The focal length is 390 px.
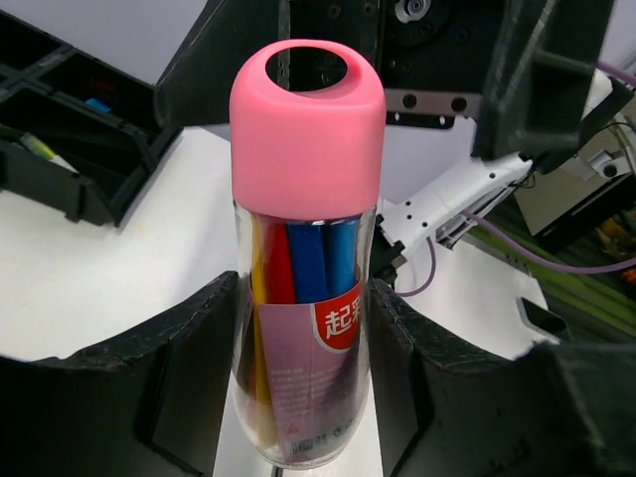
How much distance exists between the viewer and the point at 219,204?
624 mm

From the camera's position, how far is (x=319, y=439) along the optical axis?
12.8 centimetres

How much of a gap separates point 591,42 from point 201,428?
0.164 metres

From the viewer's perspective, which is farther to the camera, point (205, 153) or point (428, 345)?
point (205, 153)

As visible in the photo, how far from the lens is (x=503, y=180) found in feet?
1.561

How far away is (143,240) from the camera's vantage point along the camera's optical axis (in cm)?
51.8

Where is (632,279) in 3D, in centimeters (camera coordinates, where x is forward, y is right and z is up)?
(289.5, 235.9, -28.2)

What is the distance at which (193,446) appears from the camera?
0.316 feet

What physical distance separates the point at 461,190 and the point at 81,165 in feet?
1.679

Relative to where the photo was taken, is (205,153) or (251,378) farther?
(205,153)

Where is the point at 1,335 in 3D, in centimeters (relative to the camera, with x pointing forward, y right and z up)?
(37.6, -30.8, -9.1)

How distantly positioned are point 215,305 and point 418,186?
29.89 inches

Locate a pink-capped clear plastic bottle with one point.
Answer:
(305, 130)

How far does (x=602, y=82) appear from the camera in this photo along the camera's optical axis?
38.8 centimetres

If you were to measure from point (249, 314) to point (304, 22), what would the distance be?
127 mm

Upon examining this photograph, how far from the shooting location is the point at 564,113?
12.3cm

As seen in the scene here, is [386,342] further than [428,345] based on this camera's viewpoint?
Yes

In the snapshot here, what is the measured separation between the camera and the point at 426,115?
168mm
